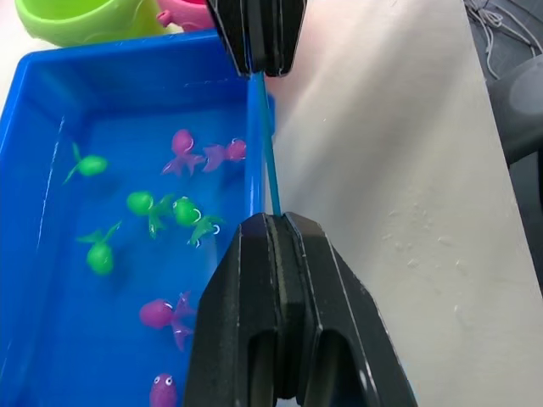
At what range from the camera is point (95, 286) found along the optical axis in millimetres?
245

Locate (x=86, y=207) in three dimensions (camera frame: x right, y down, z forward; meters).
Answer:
(-0.150, 0.002, 0.273)

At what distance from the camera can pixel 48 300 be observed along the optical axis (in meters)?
0.247

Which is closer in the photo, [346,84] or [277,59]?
[277,59]

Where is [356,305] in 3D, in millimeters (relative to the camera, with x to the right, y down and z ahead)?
(16, 18, 60)

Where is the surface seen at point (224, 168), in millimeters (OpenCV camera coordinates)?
(-36, -29, 267)

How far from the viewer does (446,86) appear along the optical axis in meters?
0.287

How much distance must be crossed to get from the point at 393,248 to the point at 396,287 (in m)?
0.028

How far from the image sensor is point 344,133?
286 millimetres

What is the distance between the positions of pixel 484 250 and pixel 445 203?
1.63 inches

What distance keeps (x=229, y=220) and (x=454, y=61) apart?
0.247 metres

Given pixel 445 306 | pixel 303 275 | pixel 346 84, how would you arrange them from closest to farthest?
pixel 303 275, pixel 445 306, pixel 346 84

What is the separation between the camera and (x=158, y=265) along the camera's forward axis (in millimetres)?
242

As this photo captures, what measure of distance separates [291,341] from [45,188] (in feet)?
0.880

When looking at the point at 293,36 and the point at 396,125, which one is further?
the point at 396,125

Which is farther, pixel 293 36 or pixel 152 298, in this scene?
pixel 152 298

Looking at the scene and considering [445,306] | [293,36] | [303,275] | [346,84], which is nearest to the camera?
[303,275]

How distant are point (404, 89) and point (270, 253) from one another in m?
0.280

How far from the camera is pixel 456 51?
30.0 centimetres

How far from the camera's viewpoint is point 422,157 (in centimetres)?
26.6

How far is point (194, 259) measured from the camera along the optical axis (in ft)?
0.784

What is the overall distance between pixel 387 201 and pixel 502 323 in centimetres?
10.9

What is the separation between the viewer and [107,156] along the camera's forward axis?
28.8 centimetres
